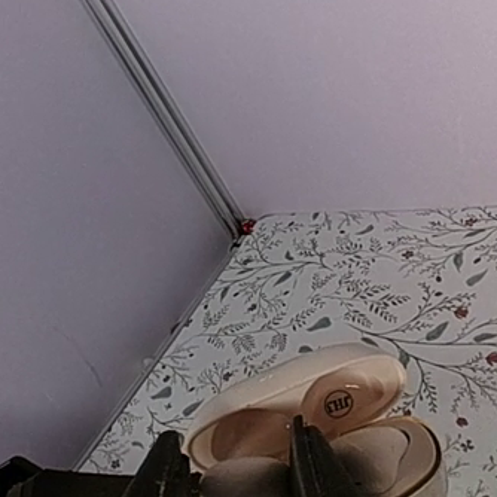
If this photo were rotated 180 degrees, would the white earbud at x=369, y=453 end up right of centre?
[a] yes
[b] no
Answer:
b
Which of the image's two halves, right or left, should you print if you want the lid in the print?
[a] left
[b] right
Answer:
b
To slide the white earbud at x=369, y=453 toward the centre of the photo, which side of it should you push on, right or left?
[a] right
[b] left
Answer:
a
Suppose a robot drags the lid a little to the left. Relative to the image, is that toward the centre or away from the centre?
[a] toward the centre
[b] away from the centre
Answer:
a
